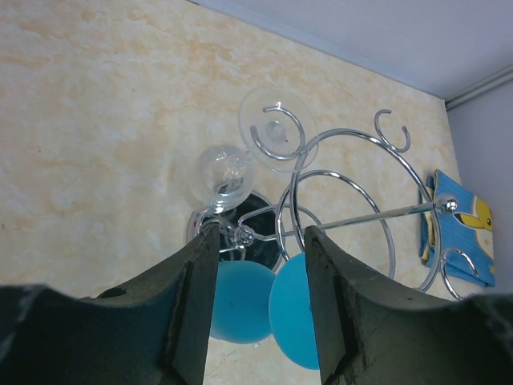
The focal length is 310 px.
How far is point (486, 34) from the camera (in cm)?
64.1
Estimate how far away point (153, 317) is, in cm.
6.3
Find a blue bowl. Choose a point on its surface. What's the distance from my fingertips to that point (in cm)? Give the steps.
Where the fingertips would meet: pixel (262, 233), depth: about 14.9 cm
Blue bowl: pixel (244, 281), depth: about 27.8 cm
Forward = object depth - fingertip depth = 27.8 - 14.9 = 12.9 cm
Right of the fingertips: about -1.5 cm
Down from the fingertips: about 5.9 cm
Total distance = sqrt(forward^2 + right^2 + down^2) = sqrt(12.9^2 + (-1.5)^2 + 5.9^2) = 14.3 cm
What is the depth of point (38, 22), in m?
0.395
